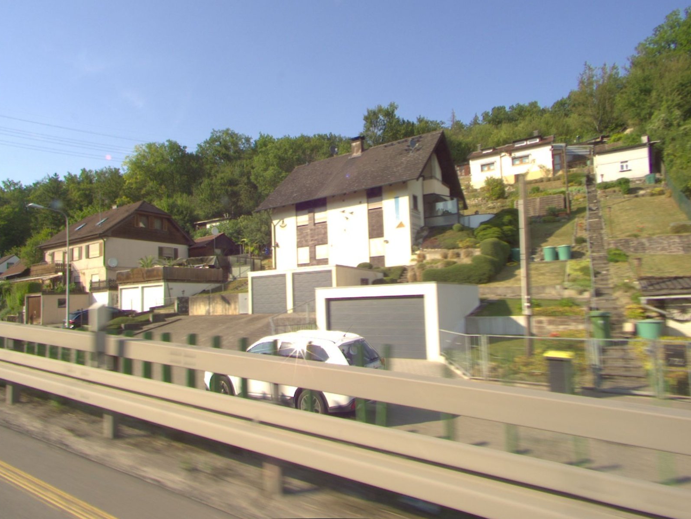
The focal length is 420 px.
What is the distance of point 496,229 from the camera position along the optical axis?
94.7 feet

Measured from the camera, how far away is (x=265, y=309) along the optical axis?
2425 centimetres

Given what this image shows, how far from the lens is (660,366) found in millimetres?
10060

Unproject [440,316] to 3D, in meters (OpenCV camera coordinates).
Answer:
(3.29, 1.92, 14.95)

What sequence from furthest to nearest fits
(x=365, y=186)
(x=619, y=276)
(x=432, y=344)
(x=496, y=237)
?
(x=365, y=186) → (x=496, y=237) → (x=619, y=276) → (x=432, y=344)

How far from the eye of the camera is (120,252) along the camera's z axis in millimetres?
37888

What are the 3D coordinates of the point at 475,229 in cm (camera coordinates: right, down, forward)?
(890, -199, 2985)

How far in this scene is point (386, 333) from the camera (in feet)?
51.8

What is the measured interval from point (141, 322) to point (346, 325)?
1557cm

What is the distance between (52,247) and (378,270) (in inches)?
1411

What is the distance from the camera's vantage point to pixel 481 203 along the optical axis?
160 feet

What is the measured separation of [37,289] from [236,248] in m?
18.8

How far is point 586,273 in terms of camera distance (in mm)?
23321

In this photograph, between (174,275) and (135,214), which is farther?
(135,214)

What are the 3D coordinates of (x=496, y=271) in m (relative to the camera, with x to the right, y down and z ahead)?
(8.63, 0.69, 24.98)

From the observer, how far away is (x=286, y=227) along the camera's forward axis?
1359 inches

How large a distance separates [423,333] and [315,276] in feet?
29.2

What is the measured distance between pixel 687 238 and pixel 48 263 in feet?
165

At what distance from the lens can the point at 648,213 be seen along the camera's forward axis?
33.9 m

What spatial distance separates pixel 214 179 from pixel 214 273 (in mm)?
43853

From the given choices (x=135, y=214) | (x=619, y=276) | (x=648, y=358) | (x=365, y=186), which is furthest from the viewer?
(x=135, y=214)

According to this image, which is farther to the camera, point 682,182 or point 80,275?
point 80,275

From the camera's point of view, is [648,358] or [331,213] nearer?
[648,358]
